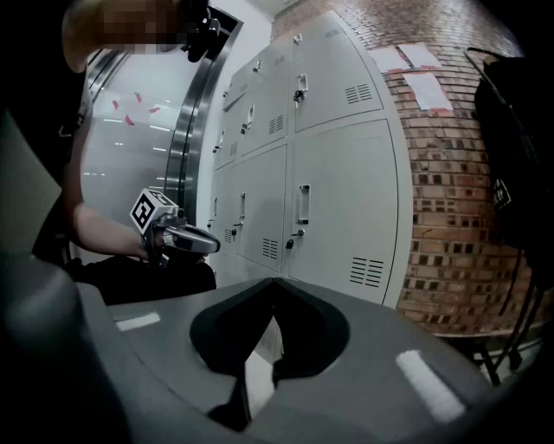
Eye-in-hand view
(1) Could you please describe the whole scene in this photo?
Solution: A wide-angle view from a gripper shows a bank of light grey metal lockers with handles, keys and vents, standing beside a brick wall with papers stuck to it. On the left, a person's arm is visible near a device with a black-and-white marker cube, in front of a pale panel with a dark metallic frame. The dark jaws of the gripper are in the foreground at the bottom.
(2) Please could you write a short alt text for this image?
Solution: Fisheye view from a gripper of grey metal lockers next to a brick wall, with a person's arm on the left.
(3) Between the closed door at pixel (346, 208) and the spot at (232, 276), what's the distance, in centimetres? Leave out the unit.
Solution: 57.7
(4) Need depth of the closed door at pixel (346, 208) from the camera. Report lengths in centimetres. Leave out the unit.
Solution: 28.9
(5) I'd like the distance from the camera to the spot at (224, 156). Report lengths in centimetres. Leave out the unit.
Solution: 66.2
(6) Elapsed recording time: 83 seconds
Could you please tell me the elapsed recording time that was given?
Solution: The elapsed recording time given is 83 seconds.
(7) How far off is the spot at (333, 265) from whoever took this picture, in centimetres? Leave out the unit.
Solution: 30.5
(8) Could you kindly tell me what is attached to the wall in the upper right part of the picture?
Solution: Several white sheets of paper are attached to the wall there.
